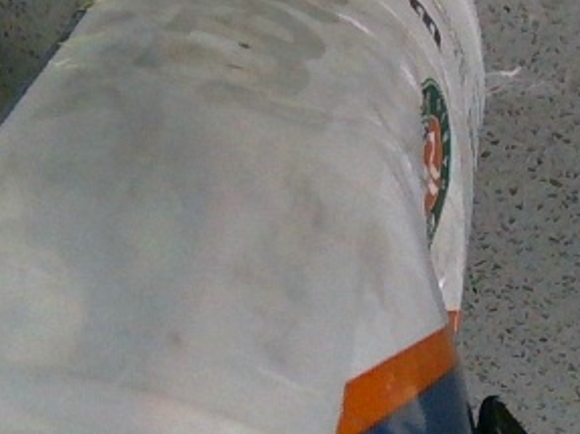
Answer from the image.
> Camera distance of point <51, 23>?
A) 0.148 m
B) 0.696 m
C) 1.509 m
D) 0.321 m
D) 0.321 m
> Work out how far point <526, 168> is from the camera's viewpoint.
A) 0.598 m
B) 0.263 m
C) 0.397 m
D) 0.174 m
B) 0.263 m
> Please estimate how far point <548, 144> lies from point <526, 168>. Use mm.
11 mm
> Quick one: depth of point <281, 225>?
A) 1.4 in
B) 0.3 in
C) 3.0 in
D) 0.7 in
C) 3.0 in
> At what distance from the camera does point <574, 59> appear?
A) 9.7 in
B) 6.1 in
A) 9.7 in
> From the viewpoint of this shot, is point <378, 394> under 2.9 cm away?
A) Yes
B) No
B) No
